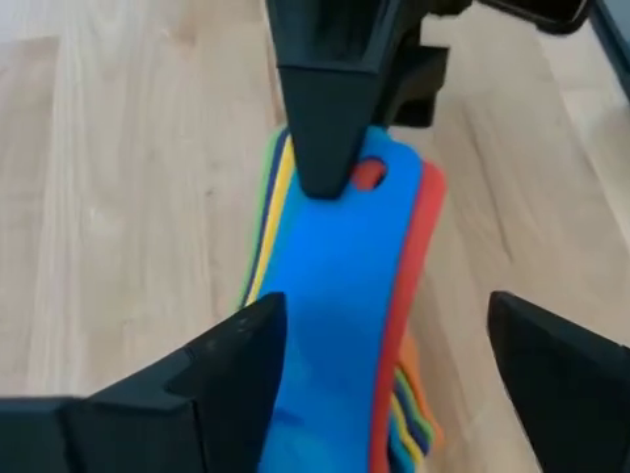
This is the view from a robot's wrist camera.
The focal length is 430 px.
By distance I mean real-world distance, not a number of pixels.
distance from the point at (46, 167) to the point at (175, 118)? Roughly is fine. -> approximately 8 cm
distance from the point at (327, 58) to the point at (248, 36)? Roughly is fine. -> approximately 21 cm
distance from the point at (544, 318) to the point at (289, 143)? Roughly is fine. -> approximately 8 cm
Tell me how far into the scene the point at (327, 58) sits, measured from the camera. Roughly is fine. -> approximately 12 cm
Of the point at (248, 36) and the point at (289, 143), which sits deeper in the scene? -> the point at (248, 36)
What's the distance from my viewpoint to the point at (175, 118)? Roughly is fine. -> approximately 28 cm
Which is the closer of the two, the point at (198, 354) or the point at (46, 167)? -> the point at (198, 354)
At what distance from the camera does the point at (544, 318) appear? Roughly is fine. -> approximately 8 cm
